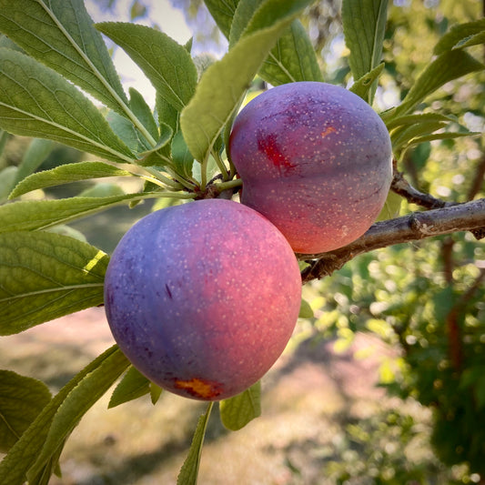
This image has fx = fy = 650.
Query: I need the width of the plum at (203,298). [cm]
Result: Something like 5 cm.
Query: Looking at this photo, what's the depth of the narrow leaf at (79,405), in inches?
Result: It's roughly 6 in from the lens.
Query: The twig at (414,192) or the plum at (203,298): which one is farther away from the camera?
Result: The twig is deeper.
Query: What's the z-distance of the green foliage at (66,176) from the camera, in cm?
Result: I'd say 17 cm.
